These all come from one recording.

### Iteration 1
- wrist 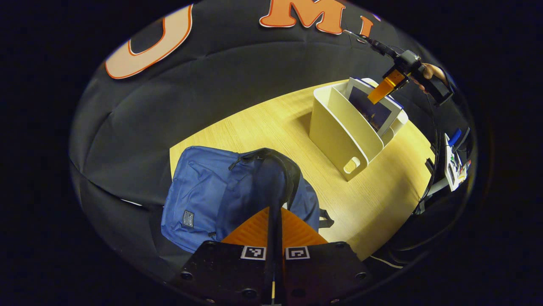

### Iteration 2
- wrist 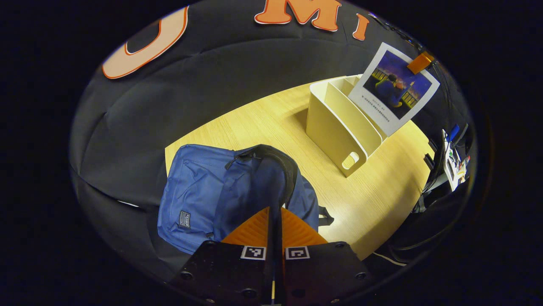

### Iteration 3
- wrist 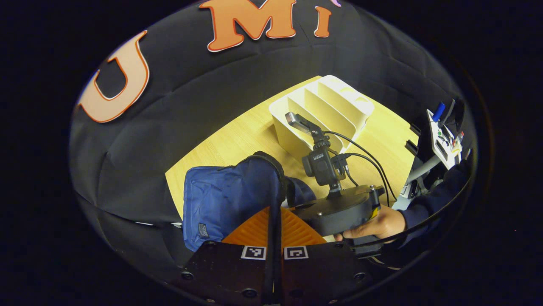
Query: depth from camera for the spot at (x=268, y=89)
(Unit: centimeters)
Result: 58.6
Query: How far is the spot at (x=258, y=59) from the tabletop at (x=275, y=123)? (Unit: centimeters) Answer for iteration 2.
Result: 27.7
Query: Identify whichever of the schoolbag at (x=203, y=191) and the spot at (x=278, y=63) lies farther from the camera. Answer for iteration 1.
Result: spot at (x=278, y=63)
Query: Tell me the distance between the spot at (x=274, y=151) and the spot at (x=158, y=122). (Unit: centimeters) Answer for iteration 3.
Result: 46.2
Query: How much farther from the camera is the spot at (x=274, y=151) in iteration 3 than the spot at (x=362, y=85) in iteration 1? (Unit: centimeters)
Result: 26.7
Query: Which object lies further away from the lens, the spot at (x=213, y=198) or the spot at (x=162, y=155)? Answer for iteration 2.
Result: spot at (x=162, y=155)
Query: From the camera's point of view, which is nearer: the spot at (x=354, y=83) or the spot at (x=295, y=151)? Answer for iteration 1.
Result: spot at (x=354, y=83)
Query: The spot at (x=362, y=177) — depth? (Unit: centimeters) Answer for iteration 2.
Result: 35.5
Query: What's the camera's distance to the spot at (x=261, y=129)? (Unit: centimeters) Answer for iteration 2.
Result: 48.0
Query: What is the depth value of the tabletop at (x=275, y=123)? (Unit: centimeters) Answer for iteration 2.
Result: 48.9
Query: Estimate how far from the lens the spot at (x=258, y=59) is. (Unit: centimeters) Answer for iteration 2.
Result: 34.4
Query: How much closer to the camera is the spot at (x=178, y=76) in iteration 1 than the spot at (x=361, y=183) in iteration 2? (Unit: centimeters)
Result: 8.4
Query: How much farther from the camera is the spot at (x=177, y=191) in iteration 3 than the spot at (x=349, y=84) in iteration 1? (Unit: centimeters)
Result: 21.6
